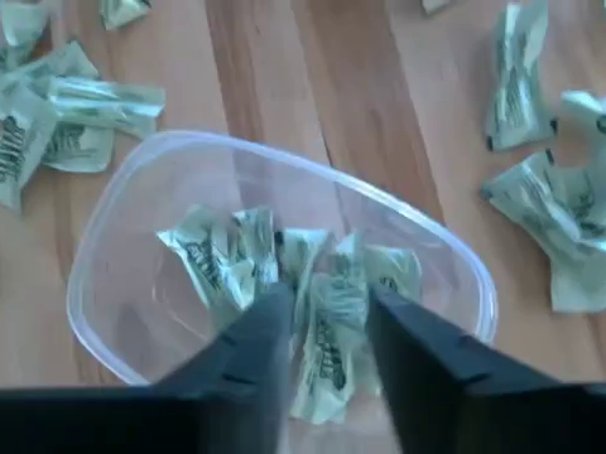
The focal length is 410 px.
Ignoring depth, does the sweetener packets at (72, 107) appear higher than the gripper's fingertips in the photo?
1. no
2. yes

2

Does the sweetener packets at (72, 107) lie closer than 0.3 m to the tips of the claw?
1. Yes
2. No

1

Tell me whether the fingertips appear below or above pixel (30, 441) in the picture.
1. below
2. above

2

